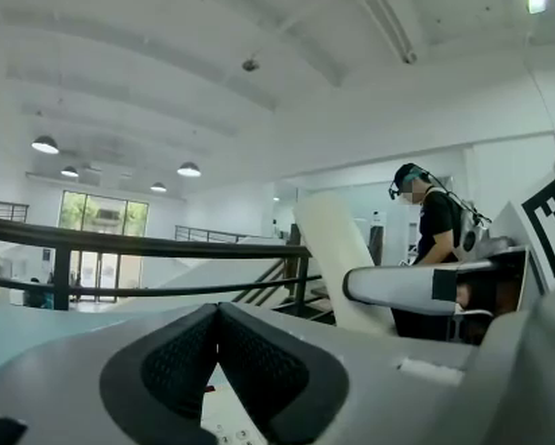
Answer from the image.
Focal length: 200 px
Q1. What's the camera depth reading for point (282, 169)?
A1. About 13.1 ft

Q2. What's the distance from my viewpoint to point (310, 140)?
A2. About 11.6 ft

Q3. Which is the closer of the two, point (85, 161) or point (100, 47)?
A3. Point (100, 47)

Q4. Next, the distance between point (100, 47) and point (202, 57).
A4. About 5.7 ft

Q5. the depth at point (220, 11)?
A5. About 5.6 ft

